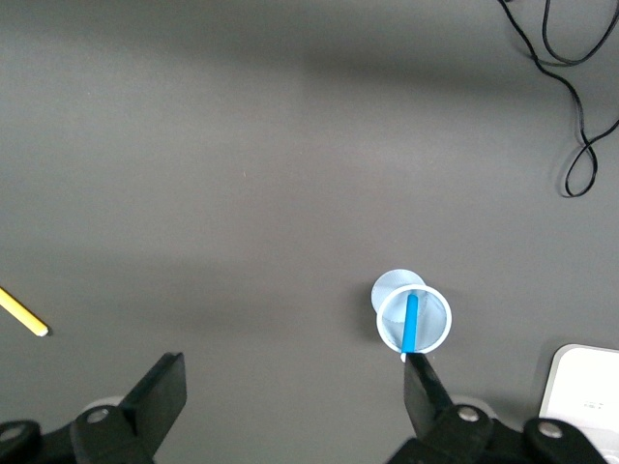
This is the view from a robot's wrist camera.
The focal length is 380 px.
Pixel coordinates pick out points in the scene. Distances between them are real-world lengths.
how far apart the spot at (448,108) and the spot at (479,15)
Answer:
4.9 inches
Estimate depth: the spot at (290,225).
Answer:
21.2 inches
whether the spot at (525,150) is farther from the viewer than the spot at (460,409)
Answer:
yes
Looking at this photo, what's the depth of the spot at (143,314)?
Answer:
22.1 inches
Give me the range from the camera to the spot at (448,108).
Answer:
20.1 inches
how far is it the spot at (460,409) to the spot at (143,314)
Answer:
21.6 inches
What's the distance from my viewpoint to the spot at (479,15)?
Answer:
19.4 inches
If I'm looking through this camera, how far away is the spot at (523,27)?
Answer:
19.4 inches
